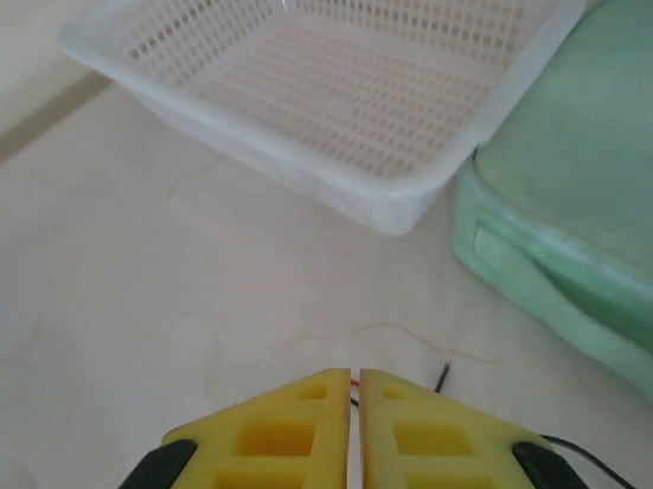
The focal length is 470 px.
**Between the green pouch located at (594, 201) and the image centre, which has the larger pixel x-coordinate, the object or the centre?**
the object

**Sweeping sideways from the photo's centre, which direction gets you to the green pouch located at (594, 201) before you hit the edge, left or right?**
right

